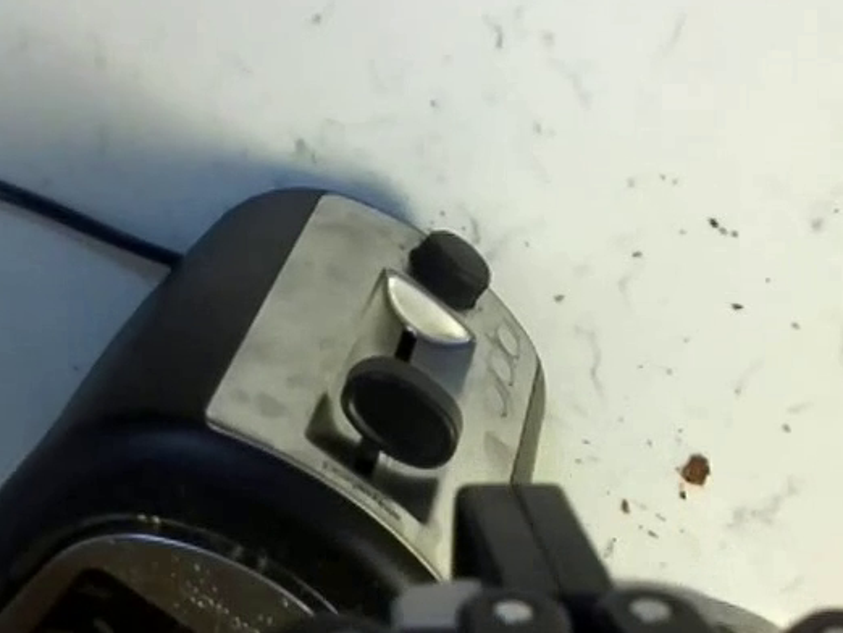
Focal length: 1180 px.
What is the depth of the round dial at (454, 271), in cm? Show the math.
Real size ~ 2.7 cm
Opposite edges: (420, 242), (481, 295)
Size in the image = sqrt((481 - 420)**2 + (295 - 242)**2) = 81 px
Distance from the camera = focal length * real size / size in the image = 1180 * 2.7 / 81 = 39.3 cm
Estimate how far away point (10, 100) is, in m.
0.456
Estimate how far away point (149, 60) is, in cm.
43.6
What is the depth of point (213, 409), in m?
0.302
